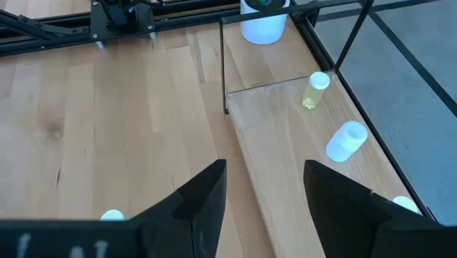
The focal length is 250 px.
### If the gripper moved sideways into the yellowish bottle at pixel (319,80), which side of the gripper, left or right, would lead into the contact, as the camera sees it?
right

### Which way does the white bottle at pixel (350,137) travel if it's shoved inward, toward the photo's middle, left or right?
left

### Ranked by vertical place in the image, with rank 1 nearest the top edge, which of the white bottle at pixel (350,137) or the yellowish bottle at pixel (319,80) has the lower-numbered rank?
the yellowish bottle

